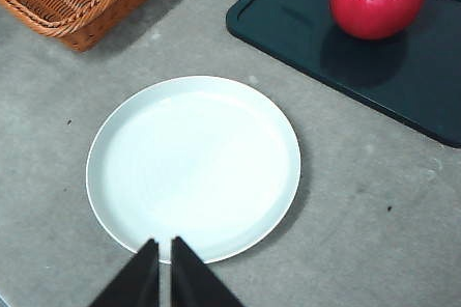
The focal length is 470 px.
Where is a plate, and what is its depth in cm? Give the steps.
Pixel: (194, 160)
Edge pixels: (86, 169), (299, 169)
Size in pixels = 299 - 86 = 213 px
Physical size ≈ 18.5 cm
Distance from the camera = focal length · physical size / size in pixels = 470 · 18.5 / 213 = 40.8 cm
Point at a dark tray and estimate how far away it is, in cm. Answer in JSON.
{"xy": [422, 75], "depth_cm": 42.1}
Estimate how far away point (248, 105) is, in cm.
43.4
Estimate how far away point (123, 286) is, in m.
0.09
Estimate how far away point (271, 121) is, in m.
0.42
